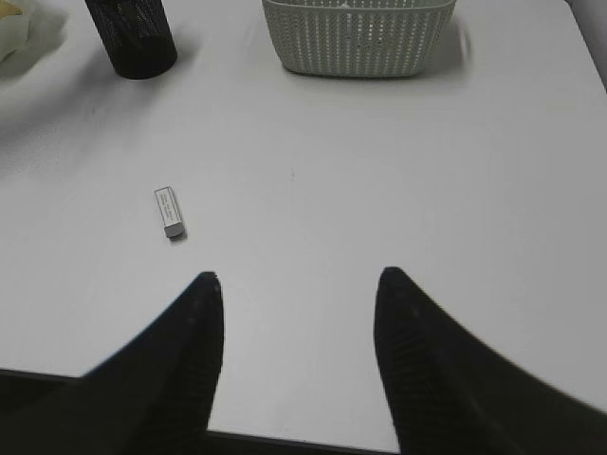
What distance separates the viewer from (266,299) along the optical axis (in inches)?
13.77

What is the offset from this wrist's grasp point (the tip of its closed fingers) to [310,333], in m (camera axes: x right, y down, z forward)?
(0.005, 0.062, 0.211)

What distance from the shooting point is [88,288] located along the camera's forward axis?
36.3 centimetres

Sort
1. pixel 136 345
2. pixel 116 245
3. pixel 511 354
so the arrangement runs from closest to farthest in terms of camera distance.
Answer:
pixel 136 345, pixel 511 354, pixel 116 245

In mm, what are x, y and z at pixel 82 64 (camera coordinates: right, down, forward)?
(-257, -168, 543)

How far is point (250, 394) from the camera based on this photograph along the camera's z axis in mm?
308

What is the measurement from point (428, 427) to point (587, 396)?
0.915 ft

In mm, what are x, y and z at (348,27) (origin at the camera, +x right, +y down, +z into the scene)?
(42, -176, 451)

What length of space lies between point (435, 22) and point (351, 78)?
0.104 m

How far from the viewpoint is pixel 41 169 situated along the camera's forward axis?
0.444 metres

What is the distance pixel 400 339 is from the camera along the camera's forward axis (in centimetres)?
9.8

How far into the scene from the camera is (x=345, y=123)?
0.465 metres

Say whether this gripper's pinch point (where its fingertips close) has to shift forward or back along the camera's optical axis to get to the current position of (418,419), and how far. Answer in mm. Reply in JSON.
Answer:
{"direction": "back", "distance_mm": 33}

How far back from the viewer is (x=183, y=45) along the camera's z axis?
56.0cm

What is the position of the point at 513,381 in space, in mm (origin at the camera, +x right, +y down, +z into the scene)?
(32, 26, 72)

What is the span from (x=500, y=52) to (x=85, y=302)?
1.587 ft

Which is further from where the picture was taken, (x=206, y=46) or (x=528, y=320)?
(x=206, y=46)

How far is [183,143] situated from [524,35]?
0.402 metres

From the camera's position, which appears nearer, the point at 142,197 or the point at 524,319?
the point at 524,319

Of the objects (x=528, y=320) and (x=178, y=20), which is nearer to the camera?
(x=528, y=320)

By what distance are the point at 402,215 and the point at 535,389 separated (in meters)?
0.326

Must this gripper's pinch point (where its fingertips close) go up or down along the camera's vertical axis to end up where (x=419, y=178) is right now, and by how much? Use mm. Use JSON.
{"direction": "up", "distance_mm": 54}

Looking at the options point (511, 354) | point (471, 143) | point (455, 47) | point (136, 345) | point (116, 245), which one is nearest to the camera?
point (136, 345)

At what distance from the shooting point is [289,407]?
302 mm

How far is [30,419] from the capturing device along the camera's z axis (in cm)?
6.2

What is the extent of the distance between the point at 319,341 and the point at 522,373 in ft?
0.861

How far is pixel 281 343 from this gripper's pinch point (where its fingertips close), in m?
0.219
